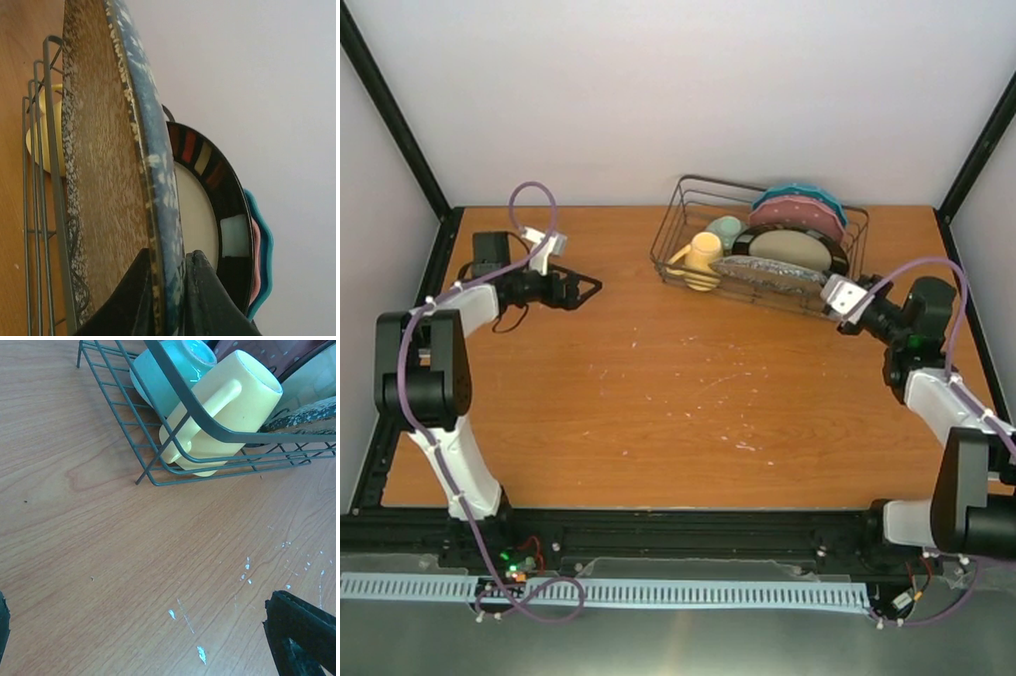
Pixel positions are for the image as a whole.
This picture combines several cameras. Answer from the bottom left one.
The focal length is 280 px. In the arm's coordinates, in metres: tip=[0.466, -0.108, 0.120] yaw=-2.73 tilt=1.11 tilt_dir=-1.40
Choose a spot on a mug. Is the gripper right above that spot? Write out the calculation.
Mug: at (221, 410)
Where the gripper would land: (62, 651)
Offset right in the picture ≈ 0.090 m
Offset up in the picture ≈ 0.183 m
Picture right, in the arm's axes = (cos(yaw), sin(yaw)) = (cos(-2.73), sin(-2.73)) = (-0.916, -0.400)
Picture up, in the arm's axes = (-sin(yaw), cos(yaw)) = (0.400, -0.916)
Move = offset right × picture right + offset up × picture up = 0.090 × (-0.916, -0.400) + 0.183 × (0.400, -0.916) = (-0.009, -0.204) m
Target = tip + move = (0.466, -0.108) + (-0.009, -0.204) = (0.457, -0.312) m
Length of the move = √((-0.009)² + (-0.204)²) = 0.204 m
Lined up (within 0.02 m)? 0.204 ≥ 0.02, so no
